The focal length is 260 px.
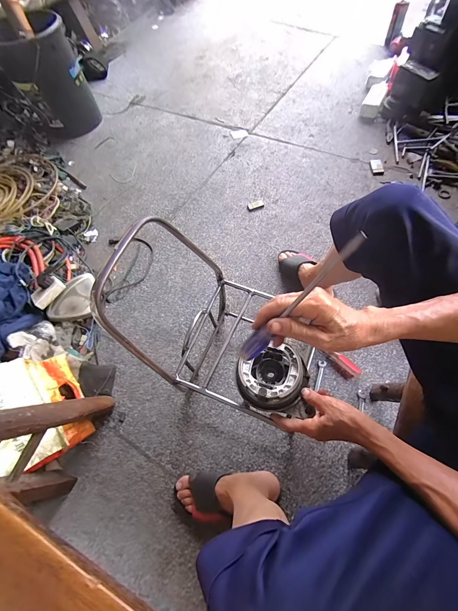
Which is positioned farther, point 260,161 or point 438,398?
point 260,161

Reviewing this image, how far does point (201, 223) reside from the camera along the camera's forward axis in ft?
3.200

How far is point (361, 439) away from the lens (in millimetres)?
344

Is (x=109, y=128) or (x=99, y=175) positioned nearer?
(x=99, y=175)

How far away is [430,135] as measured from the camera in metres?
1.046

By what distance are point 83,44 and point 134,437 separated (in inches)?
87.88

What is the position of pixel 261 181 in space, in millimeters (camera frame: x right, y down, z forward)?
(135, -492, 1048)

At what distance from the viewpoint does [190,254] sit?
2.968 feet

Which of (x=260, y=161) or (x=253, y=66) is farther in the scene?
(x=253, y=66)

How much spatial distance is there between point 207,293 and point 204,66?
1527 millimetres

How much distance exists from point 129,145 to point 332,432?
1428mm

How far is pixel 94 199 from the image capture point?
1.113 m

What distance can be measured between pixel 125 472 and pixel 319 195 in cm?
105.9

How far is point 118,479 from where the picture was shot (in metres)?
0.621

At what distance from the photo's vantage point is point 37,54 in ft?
3.599

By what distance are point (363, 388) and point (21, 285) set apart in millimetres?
996

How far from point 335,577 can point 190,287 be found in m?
0.732

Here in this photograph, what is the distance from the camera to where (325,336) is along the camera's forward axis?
0.278m

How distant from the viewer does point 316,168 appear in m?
1.051

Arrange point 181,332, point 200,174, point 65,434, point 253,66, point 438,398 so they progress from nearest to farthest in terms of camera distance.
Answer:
point 438,398
point 65,434
point 181,332
point 200,174
point 253,66

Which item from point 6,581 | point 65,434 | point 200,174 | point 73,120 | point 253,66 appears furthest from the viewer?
point 253,66

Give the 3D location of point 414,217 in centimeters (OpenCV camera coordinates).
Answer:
(23.9, -11.1, 32.3)

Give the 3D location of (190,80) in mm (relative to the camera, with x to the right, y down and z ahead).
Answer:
(-208, -1251, 1501)
